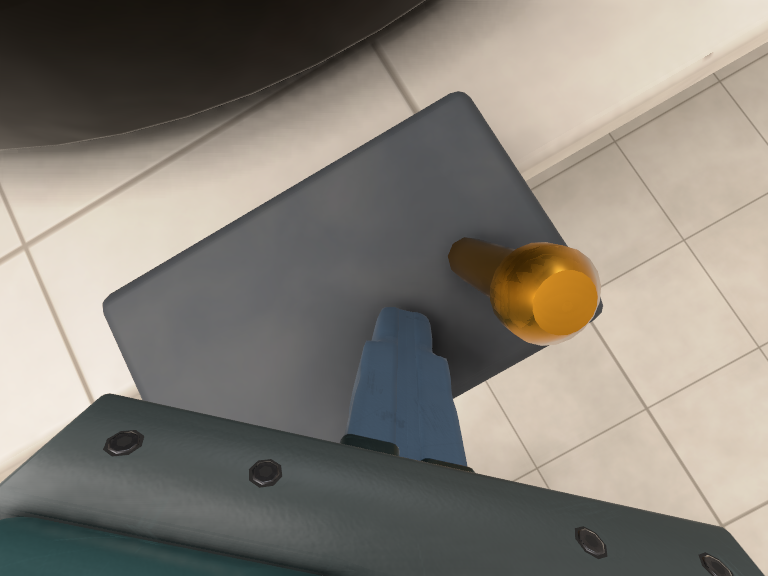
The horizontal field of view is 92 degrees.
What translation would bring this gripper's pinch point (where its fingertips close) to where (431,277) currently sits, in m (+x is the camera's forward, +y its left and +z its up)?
(0.006, -0.014, 0.022)

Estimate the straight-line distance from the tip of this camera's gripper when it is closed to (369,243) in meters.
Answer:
0.040

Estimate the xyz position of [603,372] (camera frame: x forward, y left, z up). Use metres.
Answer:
(0.906, -0.537, -0.207)

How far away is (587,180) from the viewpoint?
953 mm

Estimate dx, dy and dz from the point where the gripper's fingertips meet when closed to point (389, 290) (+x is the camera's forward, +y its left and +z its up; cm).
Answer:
(0.7, 0.4, 1.6)

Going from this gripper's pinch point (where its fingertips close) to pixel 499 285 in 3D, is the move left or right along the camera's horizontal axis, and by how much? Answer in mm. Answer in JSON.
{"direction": "right", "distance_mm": 23}

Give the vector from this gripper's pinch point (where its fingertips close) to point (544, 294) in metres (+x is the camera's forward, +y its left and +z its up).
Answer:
(-0.066, -0.031, 0.016)

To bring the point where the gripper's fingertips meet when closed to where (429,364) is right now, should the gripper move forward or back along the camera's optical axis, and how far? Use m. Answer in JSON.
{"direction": "back", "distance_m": 0.038}

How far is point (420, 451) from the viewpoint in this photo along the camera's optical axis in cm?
8.2

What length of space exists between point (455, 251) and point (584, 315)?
6.9 centimetres

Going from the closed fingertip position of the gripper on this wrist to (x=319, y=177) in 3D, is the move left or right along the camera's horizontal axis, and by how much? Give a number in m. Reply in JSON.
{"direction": "left", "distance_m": 0.036}

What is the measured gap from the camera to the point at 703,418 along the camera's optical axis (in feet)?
2.874

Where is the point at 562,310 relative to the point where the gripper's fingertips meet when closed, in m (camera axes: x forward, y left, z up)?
(-0.065, -0.035, 0.012)

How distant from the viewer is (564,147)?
10.03 inches

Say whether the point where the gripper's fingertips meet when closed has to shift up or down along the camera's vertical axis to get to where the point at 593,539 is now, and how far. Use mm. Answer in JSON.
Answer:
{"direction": "down", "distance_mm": 21}

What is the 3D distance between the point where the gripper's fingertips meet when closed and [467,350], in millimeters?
29

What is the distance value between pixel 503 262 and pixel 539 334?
0.020 meters

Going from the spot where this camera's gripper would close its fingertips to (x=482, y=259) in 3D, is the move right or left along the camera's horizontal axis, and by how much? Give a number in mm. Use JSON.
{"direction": "right", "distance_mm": 26}

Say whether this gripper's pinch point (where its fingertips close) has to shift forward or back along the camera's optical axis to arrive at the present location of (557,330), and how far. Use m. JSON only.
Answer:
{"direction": "back", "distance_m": 0.063}

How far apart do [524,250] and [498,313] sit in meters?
0.017
